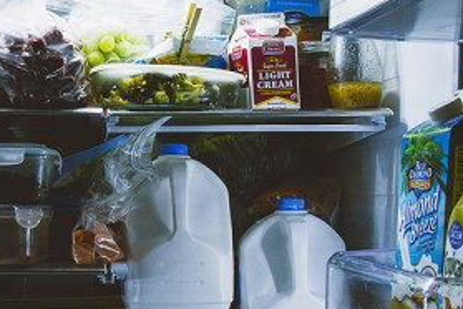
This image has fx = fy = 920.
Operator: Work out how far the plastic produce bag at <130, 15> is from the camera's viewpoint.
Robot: roughly 148 cm
